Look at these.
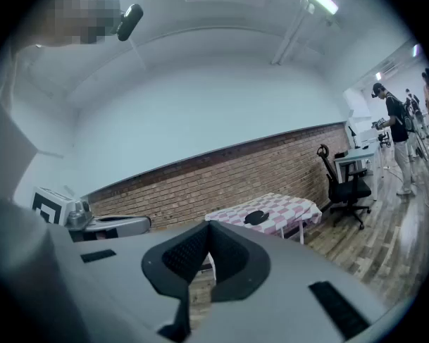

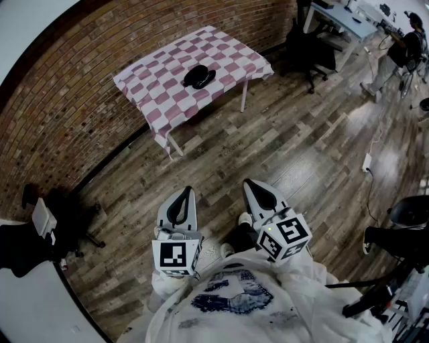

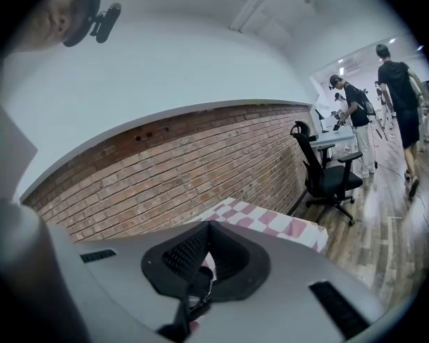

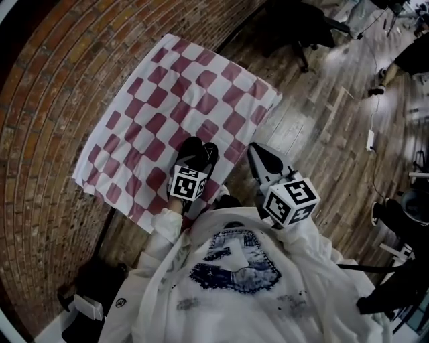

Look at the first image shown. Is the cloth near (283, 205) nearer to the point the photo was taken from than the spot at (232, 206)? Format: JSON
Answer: {"estimate": true}
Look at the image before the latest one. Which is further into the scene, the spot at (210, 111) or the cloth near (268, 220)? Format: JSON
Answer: {"estimate": "spot at (210, 111)"}
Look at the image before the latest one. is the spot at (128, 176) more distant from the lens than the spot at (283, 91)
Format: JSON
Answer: {"estimate": false}
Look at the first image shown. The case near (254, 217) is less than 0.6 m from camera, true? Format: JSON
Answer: {"estimate": false}
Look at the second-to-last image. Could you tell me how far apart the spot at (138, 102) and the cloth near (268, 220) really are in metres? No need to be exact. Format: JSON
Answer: {"estimate_m": 0.88}
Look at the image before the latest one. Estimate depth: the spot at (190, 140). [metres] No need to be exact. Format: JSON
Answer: {"estimate_m": 0.70}
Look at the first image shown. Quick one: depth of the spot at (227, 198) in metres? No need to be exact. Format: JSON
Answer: {"estimate_m": 1.21}
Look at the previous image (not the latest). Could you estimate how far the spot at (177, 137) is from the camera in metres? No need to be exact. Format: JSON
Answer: {"estimate_m": 0.66}
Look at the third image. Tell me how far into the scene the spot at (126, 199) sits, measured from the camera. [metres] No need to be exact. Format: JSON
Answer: {"estimate_m": 0.52}
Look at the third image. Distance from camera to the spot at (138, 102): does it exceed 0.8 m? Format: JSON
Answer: {"estimate": false}
